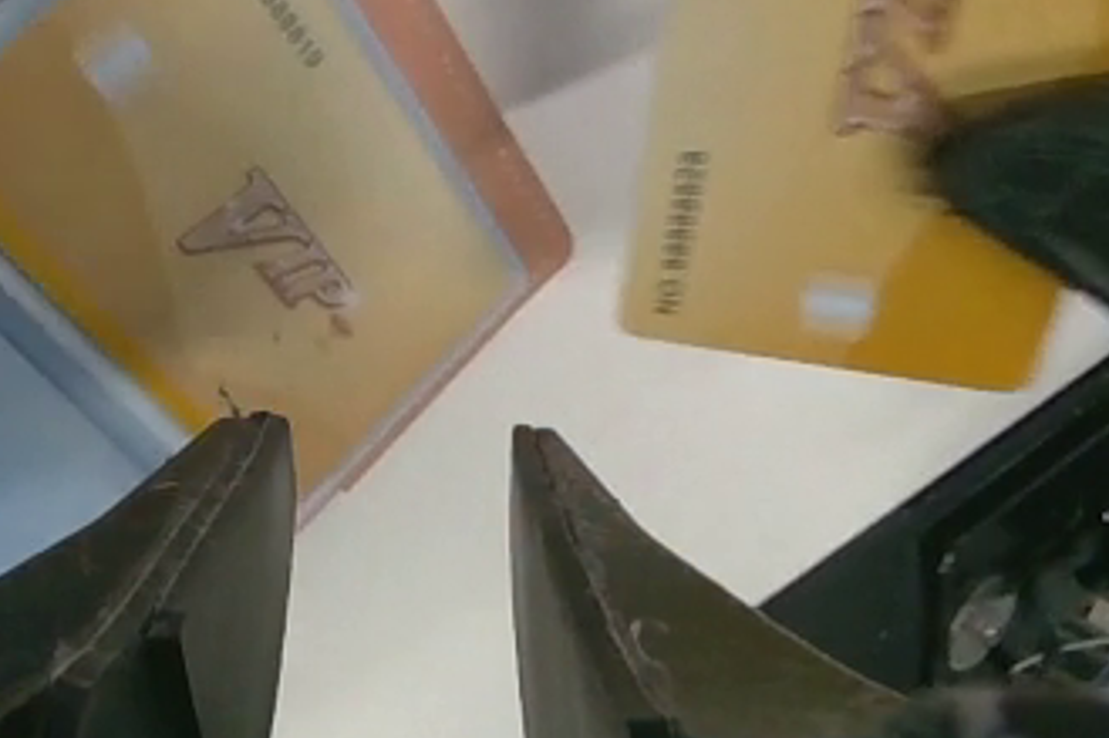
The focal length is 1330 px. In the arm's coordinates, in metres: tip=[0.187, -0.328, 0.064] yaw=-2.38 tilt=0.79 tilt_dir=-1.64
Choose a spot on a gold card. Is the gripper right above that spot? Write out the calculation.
Gold card: at (187, 149)
Where the gripper would land: (197, 302)
Gap right in the image: about -0.001 m
Gap up in the image: about 0.023 m
Image right, in the arm's axes = (cos(yaw), sin(yaw)) = (cos(-2.38), sin(-2.38)) = (-0.724, -0.690)
Image up, in the arm's axes = (-sin(yaw), cos(yaw)) = (0.690, -0.724)
Move = gap right * image right + gap up * image up = -0.001 * (-0.724, -0.690) + 0.023 * (0.690, -0.724) = (0.017, -0.016) m
New position = tip + move = (0.187, -0.328) + (0.017, -0.016) = (0.204, -0.344) m
Length of the move = sqrt(0.017^2 + (-0.016)^2) = 0.023 m
Lined up (within 0.02 m)? 0.023 >= 0.02, so no
